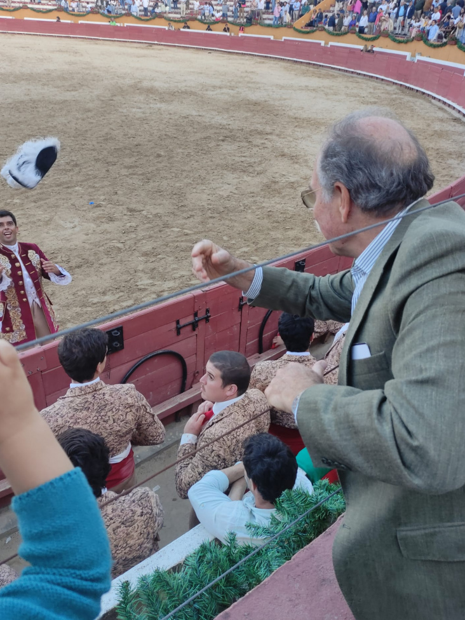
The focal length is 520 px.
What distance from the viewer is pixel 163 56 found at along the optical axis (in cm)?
2038

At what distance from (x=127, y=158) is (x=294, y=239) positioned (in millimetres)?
4193

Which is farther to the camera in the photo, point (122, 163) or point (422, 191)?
point (122, 163)

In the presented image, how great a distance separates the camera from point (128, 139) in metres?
10.3

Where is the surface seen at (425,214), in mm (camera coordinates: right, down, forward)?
(417, -206, 1126)

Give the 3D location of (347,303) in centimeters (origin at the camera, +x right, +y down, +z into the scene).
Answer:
(35, -2, 161)

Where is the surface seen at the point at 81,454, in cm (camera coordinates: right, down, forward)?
(-56, 54, 195)

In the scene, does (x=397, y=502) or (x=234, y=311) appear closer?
(x=397, y=502)

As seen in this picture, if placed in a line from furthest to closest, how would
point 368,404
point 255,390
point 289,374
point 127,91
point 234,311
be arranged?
point 127,91 > point 234,311 > point 255,390 > point 289,374 > point 368,404

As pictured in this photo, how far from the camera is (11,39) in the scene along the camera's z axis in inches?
899

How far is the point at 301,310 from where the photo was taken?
5.44 ft

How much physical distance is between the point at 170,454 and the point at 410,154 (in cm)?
301

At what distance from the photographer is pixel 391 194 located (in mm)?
1149

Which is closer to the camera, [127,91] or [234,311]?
[234,311]

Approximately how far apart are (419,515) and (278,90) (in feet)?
51.8

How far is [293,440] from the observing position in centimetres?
314

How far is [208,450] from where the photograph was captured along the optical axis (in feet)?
8.32

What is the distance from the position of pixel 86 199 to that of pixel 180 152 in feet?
9.44

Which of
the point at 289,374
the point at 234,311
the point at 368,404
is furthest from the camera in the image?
the point at 234,311

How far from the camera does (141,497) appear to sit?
2.14m

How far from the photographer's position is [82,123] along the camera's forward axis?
1126 cm

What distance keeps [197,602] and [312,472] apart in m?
1.11

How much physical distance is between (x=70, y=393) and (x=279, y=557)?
1.39m
